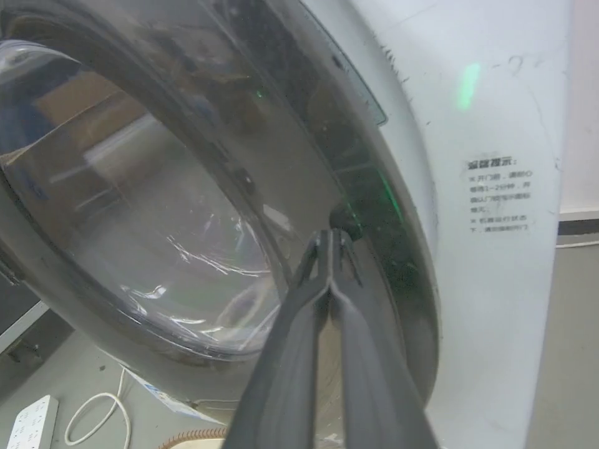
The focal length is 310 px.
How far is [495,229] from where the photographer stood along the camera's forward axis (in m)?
0.163

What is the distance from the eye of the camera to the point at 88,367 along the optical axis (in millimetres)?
918

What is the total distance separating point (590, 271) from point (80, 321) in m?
0.901

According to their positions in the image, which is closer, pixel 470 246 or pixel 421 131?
pixel 421 131

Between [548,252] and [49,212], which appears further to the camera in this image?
[49,212]

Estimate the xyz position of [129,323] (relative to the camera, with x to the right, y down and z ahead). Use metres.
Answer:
(-0.201, 0.117, 0.374)

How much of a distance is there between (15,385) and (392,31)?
1379 mm

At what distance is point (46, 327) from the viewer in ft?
3.717

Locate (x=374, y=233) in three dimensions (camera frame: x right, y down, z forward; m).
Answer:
(0.029, 0.003, 0.117)

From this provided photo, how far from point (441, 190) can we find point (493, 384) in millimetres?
197

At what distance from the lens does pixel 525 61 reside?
0.117 metres

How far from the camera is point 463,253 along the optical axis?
17.9 cm

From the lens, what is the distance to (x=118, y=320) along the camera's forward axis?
377 mm

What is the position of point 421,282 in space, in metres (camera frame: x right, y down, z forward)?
(0.051, 0.025, 0.125)

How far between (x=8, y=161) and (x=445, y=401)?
0.474 metres

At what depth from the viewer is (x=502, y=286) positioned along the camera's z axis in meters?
0.183

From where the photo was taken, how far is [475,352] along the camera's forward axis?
0.748 ft

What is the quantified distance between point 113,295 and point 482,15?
0.430 meters

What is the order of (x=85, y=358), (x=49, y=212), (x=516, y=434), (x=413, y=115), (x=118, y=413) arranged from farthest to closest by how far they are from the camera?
(x=85, y=358) > (x=118, y=413) > (x=49, y=212) > (x=516, y=434) > (x=413, y=115)

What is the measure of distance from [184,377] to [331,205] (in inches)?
12.56

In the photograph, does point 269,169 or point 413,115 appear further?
point 413,115

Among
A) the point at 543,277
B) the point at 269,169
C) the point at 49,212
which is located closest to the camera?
the point at 269,169

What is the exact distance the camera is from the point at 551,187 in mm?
140
